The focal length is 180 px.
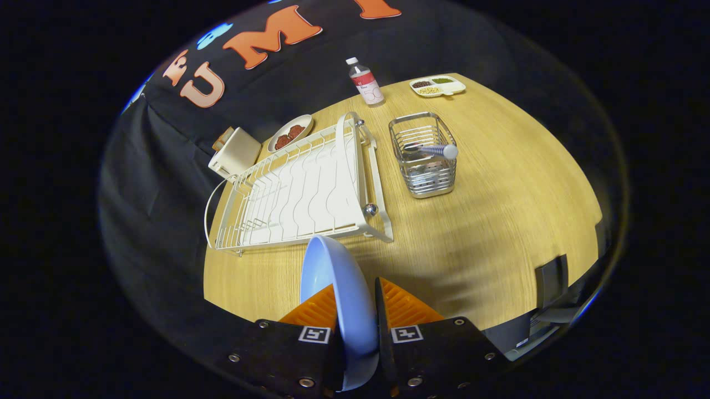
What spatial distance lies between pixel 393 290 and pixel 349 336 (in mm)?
55

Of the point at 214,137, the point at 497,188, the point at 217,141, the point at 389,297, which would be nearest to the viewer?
the point at 389,297

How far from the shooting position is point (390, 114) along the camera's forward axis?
0.402 metres

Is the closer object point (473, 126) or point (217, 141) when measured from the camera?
point (473, 126)

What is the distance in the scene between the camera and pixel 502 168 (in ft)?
0.739

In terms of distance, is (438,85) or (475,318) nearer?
(475,318)

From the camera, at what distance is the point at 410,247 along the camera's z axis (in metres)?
0.237

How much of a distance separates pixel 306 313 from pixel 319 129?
0.565m

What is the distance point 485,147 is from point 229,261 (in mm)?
699

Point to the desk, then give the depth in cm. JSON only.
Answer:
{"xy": [488, 221], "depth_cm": 20.3}

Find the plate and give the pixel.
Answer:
(338, 288)

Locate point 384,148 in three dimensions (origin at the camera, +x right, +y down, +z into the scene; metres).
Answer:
(0.050, -0.137, 0.356)

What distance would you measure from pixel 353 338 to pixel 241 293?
0.426m

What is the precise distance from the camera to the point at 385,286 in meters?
0.125

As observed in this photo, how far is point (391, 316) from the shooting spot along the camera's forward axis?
0.085m

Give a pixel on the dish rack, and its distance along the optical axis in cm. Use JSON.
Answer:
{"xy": [299, 188], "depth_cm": 39.0}

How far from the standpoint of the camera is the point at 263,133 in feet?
2.436

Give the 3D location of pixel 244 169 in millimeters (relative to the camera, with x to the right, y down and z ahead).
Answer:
(-413, -151, 544)

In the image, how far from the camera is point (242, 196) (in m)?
0.514

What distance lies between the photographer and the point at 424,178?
217 mm
